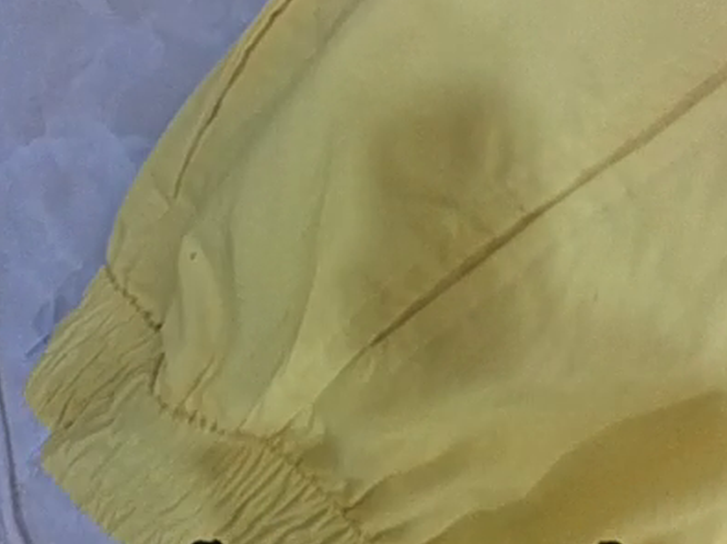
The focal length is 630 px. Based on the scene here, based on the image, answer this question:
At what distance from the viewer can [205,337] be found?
0.131 meters

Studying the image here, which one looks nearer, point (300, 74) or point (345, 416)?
point (300, 74)

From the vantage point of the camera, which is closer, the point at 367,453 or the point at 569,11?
the point at 569,11

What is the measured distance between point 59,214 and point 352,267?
0.098m

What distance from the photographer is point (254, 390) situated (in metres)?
0.137

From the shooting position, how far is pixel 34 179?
17.0 cm

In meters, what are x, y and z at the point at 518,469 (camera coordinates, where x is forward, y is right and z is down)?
(0.146, 0.038, 0.049)

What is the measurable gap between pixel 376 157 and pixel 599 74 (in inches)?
1.99

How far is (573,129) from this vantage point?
126 mm

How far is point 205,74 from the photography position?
0.159 metres

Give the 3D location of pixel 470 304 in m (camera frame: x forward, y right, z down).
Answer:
(0.138, 0.024, 0.007)

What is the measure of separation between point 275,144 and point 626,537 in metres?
0.127

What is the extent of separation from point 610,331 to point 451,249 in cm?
4.2

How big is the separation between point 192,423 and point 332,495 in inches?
1.50

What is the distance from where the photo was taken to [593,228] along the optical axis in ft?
0.434

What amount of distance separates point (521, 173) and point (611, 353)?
1.88 inches

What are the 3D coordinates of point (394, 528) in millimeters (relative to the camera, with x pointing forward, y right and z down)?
(149, 7, 65)

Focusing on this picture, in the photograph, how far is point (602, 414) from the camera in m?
0.143

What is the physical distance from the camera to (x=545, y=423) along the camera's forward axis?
0.143m

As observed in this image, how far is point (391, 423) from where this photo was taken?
142mm

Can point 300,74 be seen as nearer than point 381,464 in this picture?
Yes
